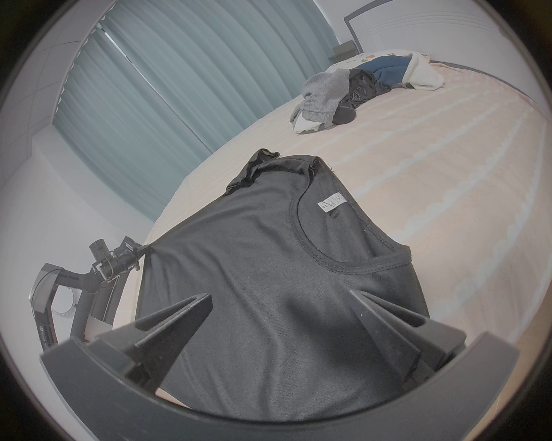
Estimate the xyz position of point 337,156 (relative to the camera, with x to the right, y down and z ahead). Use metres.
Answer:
(0.106, -0.110, 0.232)

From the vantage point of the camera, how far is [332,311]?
107 millimetres

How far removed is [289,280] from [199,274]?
170 millimetres

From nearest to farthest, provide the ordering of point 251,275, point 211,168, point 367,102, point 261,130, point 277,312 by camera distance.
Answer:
point 277,312
point 251,275
point 367,102
point 261,130
point 211,168

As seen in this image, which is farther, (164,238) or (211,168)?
(211,168)

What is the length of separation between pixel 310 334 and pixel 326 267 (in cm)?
6.2

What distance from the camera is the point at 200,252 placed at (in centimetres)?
26.9

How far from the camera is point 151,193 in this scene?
1.679 meters

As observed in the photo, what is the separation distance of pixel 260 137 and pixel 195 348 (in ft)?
2.263

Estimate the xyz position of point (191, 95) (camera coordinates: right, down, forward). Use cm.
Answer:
(-79.5, -118.0, 101.9)

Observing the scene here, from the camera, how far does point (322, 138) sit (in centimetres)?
29.6

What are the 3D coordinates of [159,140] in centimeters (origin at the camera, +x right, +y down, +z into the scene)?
(-127.1, -87.9, 124.2)

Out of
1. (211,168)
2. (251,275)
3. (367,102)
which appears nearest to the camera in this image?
(251,275)

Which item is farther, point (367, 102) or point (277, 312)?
point (367, 102)

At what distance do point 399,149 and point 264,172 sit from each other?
0.853 feet

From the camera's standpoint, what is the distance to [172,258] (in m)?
0.317

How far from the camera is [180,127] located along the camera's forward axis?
3.951 feet

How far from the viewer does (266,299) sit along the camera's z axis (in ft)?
0.479

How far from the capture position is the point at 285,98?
1.163 m

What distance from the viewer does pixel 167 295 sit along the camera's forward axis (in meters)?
0.236

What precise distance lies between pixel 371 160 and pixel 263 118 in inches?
41.34

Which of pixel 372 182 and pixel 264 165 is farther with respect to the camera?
pixel 264 165

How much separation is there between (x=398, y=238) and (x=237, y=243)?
0.684 feet
